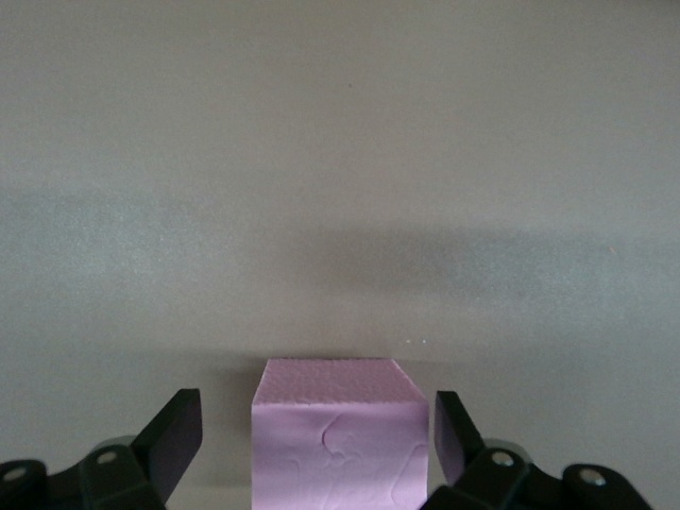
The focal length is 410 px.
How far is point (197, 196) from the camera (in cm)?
19.1
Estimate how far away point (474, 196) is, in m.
0.201
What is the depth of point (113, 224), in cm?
18.9
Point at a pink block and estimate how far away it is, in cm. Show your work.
Location: (341, 424)
Edge pixels: (252, 434), (427, 434)
Size in the image = 427 − 252 = 175 px
Physical size ≈ 6.0 cm
Distance from the camera = focal length × physical size ÷ size in the image = 410 × 6.0 ÷ 175 = 14.1 cm
